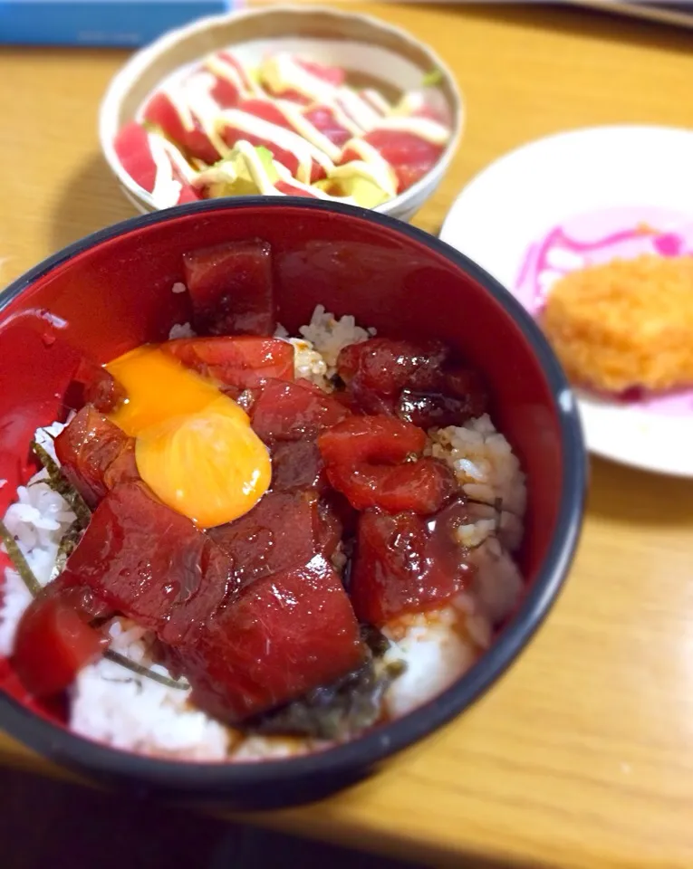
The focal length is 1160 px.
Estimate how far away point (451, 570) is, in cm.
24.4
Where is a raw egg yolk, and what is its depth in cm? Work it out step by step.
Location: (189, 438)
Edge pixels: (124, 355), (245, 512)
Apparent span = √((245 - 124)² + (512 - 355)²) = 198 px
Physical span ≈ 4.4 cm
Depth = focal length × physical span / apparent span = 1160 × 4.4 / 198 = 25.8 cm
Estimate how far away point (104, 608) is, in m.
0.24
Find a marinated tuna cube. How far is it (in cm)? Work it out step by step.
Location: (274, 643)
Edge pixels: (193, 701), (345, 594)
Apparent span = √((345 - 193)² + (701 - 594)²) = 186 px
Physical span ≈ 3.7 cm
Depth = focal length × physical span / apparent span = 1160 × 3.7 / 186 = 23.1 cm
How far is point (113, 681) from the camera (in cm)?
23.3
